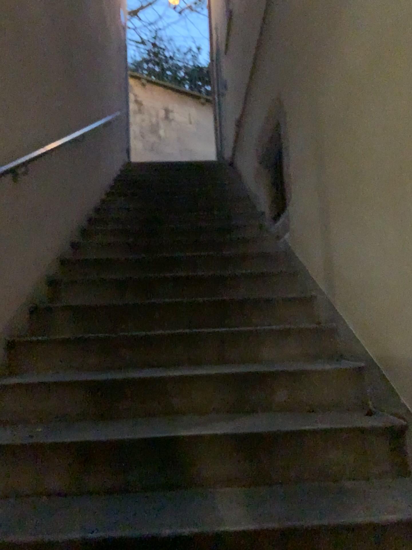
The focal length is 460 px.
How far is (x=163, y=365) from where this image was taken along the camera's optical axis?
7.05ft

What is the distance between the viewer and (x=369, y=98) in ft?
5.78

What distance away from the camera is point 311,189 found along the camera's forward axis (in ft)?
8.62

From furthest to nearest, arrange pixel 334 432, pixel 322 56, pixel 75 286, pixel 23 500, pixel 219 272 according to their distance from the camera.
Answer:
pixel 219 272
pixel 75 286
pixel 322 56
pixel 334 432
pixel 23 500

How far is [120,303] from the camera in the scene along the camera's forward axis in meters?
2.69

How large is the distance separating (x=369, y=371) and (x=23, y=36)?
2.57 metres

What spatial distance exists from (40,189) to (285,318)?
1.66 m

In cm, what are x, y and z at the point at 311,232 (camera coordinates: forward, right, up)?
(268, 62, 22)

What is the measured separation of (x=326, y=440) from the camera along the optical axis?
160 cm

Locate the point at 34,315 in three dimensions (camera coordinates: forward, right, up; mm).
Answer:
(2572, -954, -261)

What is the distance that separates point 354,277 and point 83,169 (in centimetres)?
285

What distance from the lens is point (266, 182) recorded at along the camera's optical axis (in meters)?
4.29

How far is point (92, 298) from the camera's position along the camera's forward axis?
108 inches

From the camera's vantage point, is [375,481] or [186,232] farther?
[186,232]

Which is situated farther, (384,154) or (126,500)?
(384,154)

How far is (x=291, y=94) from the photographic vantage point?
2.90 metres

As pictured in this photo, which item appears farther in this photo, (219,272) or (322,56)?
(219,272)

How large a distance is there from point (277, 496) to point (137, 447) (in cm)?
50

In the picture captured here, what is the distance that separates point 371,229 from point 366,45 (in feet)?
2.33

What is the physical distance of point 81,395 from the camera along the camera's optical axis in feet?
6.39

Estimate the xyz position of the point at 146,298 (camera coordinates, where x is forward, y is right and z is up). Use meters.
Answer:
(2.76, -0.35, -0.18)

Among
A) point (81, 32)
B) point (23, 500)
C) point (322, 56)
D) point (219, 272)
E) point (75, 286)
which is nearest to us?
point (23, 500)

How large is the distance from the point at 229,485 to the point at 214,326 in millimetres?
1034
